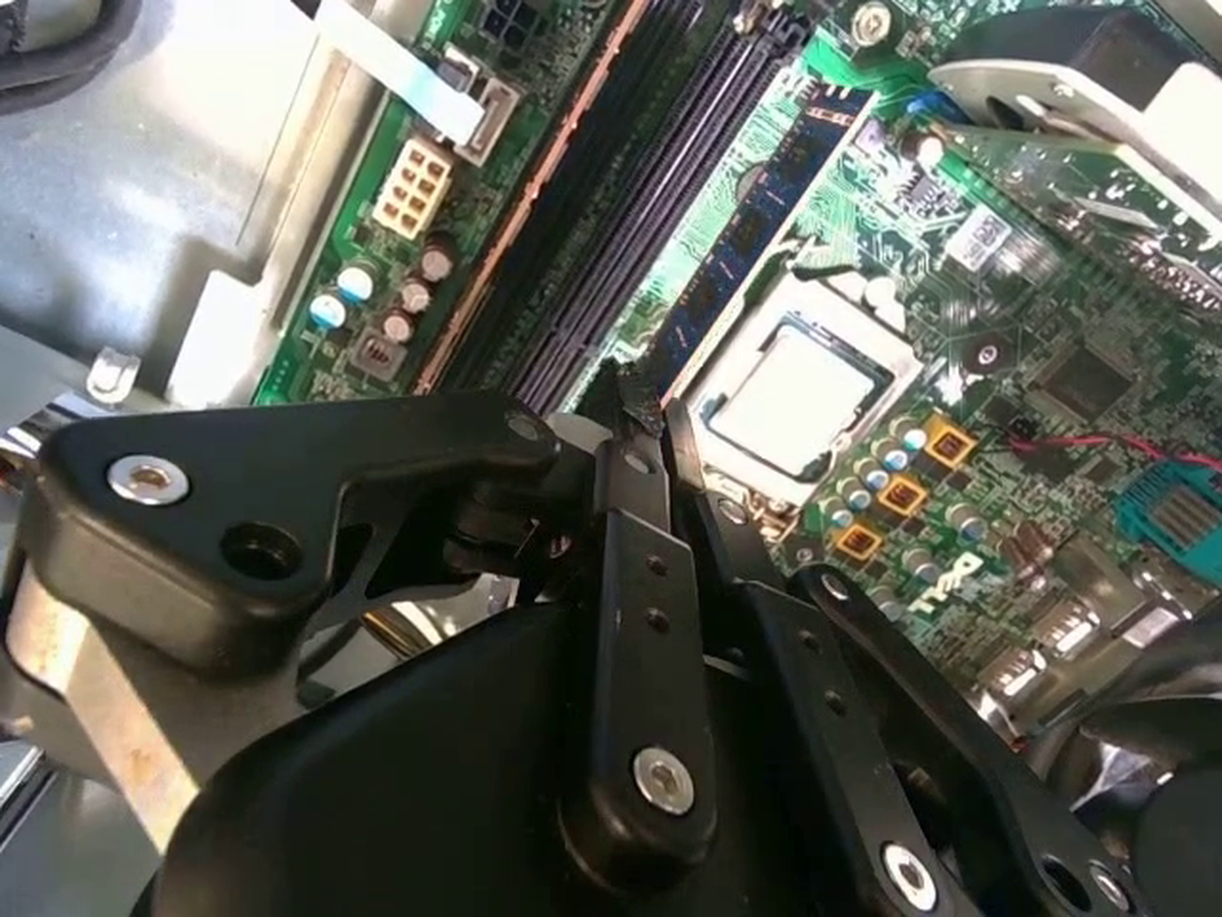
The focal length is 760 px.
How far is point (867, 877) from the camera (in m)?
0.062
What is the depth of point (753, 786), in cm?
7.7
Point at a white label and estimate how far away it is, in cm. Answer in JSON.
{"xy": [969, 562], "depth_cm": 22.9}
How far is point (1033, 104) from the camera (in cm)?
12.1
